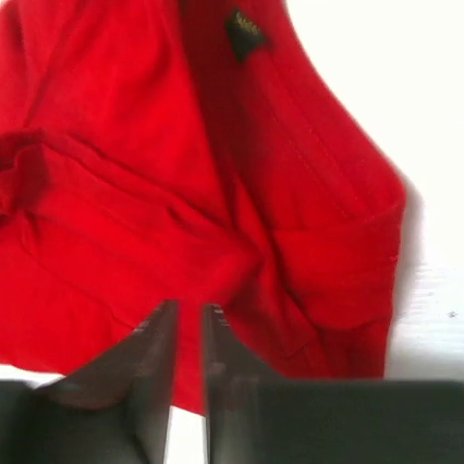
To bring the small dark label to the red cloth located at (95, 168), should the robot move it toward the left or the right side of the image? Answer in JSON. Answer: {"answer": "left"}
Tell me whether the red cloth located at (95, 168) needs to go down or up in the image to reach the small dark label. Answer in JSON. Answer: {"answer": "up"}
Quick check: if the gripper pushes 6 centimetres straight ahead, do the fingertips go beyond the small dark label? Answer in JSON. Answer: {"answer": false}
